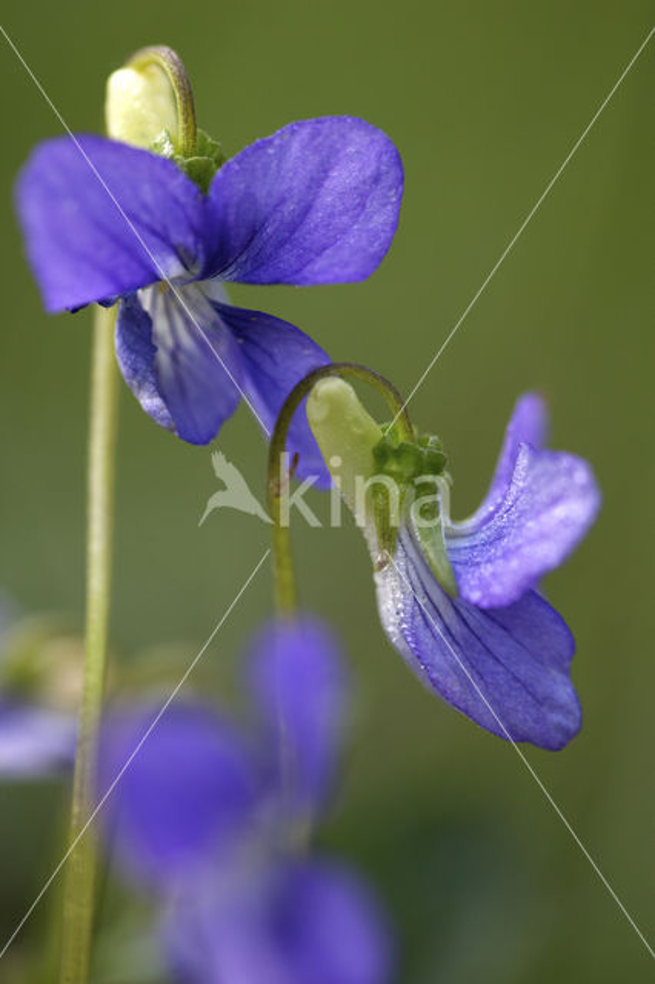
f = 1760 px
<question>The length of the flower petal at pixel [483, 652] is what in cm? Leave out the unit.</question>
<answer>1.2</answer>
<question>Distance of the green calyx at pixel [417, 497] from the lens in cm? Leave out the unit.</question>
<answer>8.8</answer>
